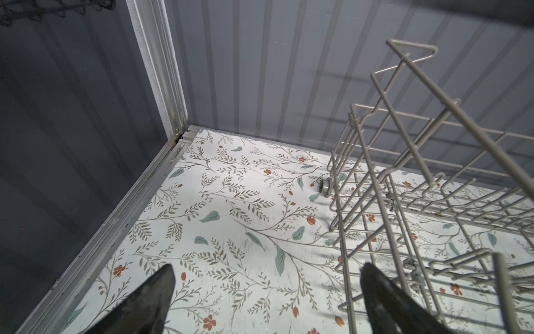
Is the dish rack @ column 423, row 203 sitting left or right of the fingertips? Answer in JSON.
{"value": "right"}
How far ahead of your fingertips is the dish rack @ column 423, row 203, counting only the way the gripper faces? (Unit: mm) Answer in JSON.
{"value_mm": 246}
